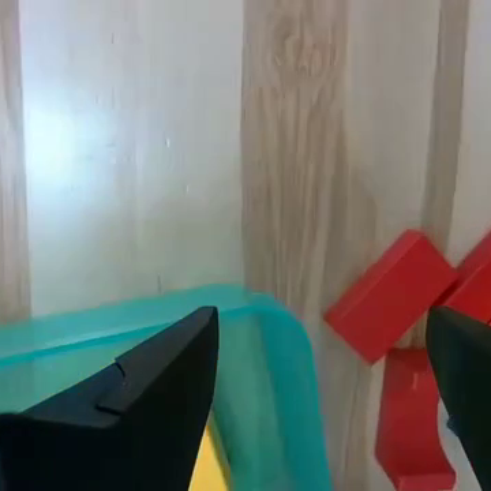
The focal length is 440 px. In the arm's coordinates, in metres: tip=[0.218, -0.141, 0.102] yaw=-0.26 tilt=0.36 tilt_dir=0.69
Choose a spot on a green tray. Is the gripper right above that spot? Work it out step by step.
Green tray: pixel (246, 313)
Going straight down, the gripper lands at: (256, 280)
Error right in the picture: about -0.005 m
Error up in the picture: about -0.015 m
Picture right, in the arm's axes = (cos(yaw), sin(yaw)) = (cos(-0.26), sin(-0.26)) = (0.966, -0.257)
Picture up, in the arm's axes = (-sin(yaw), cos(yaw)) = (0.257, 0.966)
Move = error right * picture right + error up * picture up = -0.005 * (0.966, -0.257) + (-0.015) * (0.257, 0.966) = (-0.009, -0.013) m
Target = tip + move = (0.218, -0.141) + (-0.009, -0.013) = (0.209, -0.154) m
Length of the move = sqrt((-0.009)^2 + (-0.013)^2) = 0.016 m
Lined up (within 0.02 m)? 0.016 < 0.02, so yes
